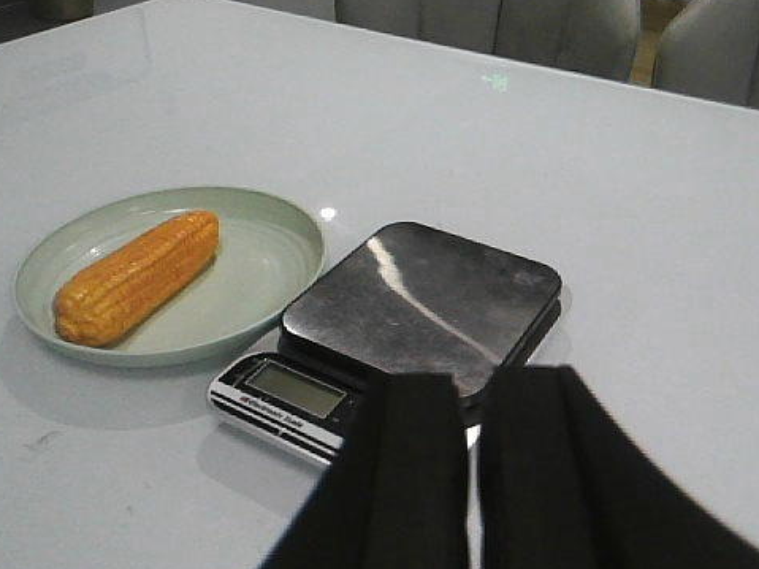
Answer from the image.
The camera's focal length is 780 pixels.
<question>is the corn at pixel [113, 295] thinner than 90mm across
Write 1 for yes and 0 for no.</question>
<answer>1</answer>
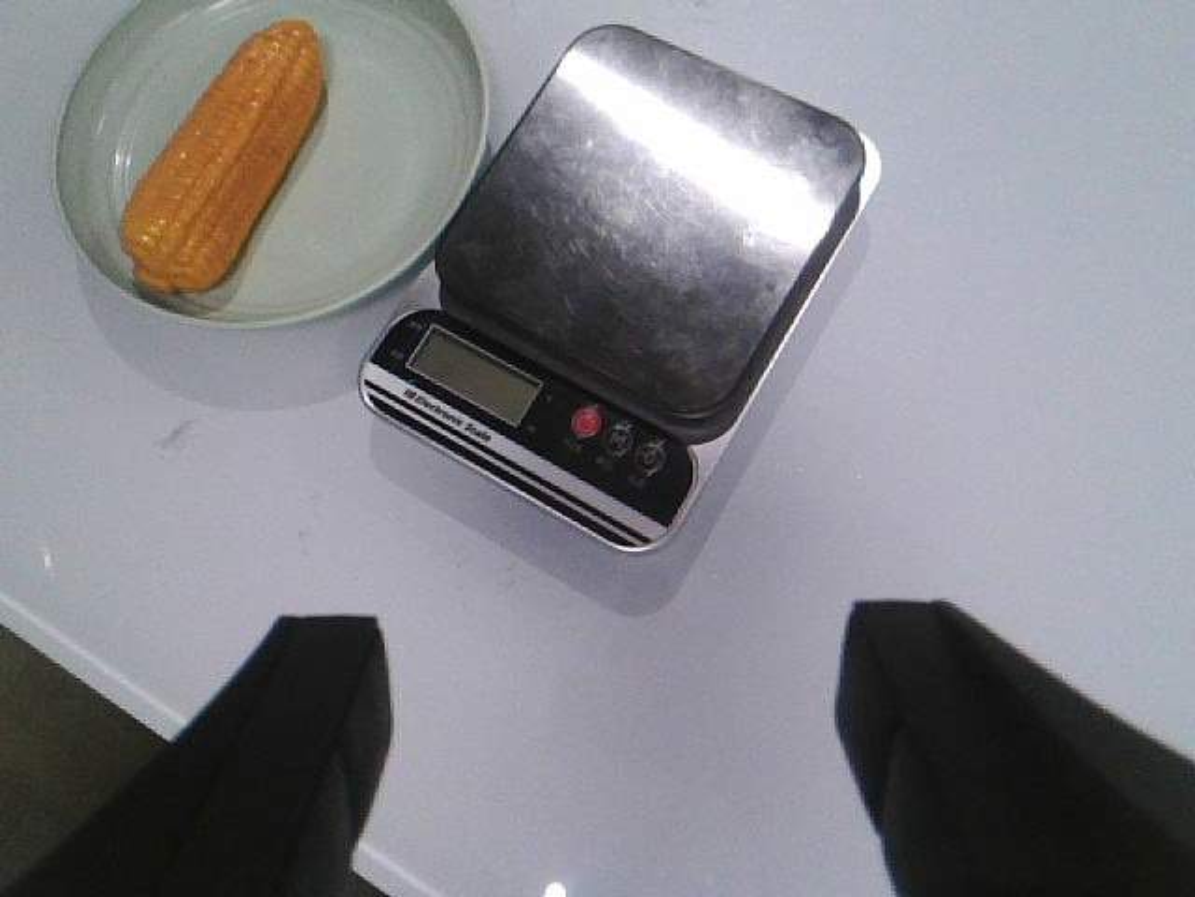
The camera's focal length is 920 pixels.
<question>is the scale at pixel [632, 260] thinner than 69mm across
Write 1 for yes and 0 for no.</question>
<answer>0</answer>
